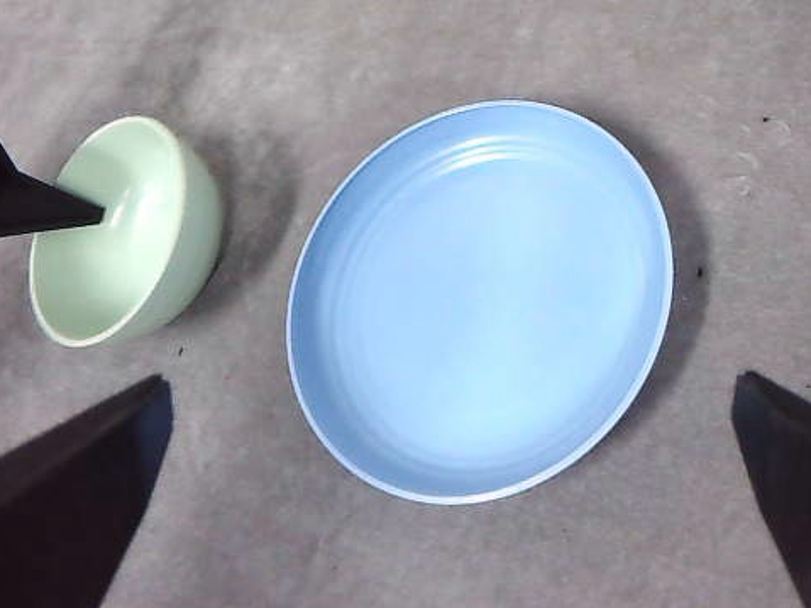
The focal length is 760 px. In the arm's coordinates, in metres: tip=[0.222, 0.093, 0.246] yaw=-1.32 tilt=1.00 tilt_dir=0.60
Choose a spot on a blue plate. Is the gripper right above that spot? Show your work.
Blue plate: pixel (481, 302)
Going straight down, the gripper lands at: (724, 563)
Offset right in the image ≈ -0.091 m
Offset up in the image ≈ 0.120 m
Image right, in the arm's axes = (cos(yaw), sin(yaw)) = (cos(-1.32), sin(-1.32)) = (0.248, -0.969)
Image up, in the arm's axes = (-sin(yaw), cos(yaw)) = (0.969, 0.248)
Move = offset right × image right + offset up × image up = -0.091 × (0.248, -0.969) + 0.120 × (0.969, 0.248) = (0.094, 0.118) m
Goal = tip + move = (0.222, 0.093) + (0.094, 0.118) = (0.316, 0.211) m
Length of the move = √(0.094² + 0.118²) = 0.151 m
Lined up (within 0.02 m)? 0.151 ≥ 0.02, so no
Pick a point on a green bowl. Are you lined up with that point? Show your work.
Green bowl: pixel (126, 236)
Going straight down, the gripper lands at: (724, 563)
Offset right in the image ≈ -0.336 m
Offset up in the image ≈ 0.209 m
Image right, in the arm's axes = (cos(yaw), sin(yaw)) = (cos(-1.32), sin(-1.32)) = (0.248, -0.969)
Image up, in the arm's axes = (-sin(yaw), cos(yaw)) = (0.969, 0.248)
Move = offset right × image right + offset up × image up = -0.336 × (0.248, -0.969) + 0.209 × (0.969, 0.248) = (0.119, 0.377) m
Goal = tip + move = (0.222, 0.093) + (0.119, 0.377) = (0.341, 0.470) m
Length of the move = √(0.119² + 0.377²) = 0.395 m
Lined up (within 0.02 m)? 0.395 ≥ 0.02, so no
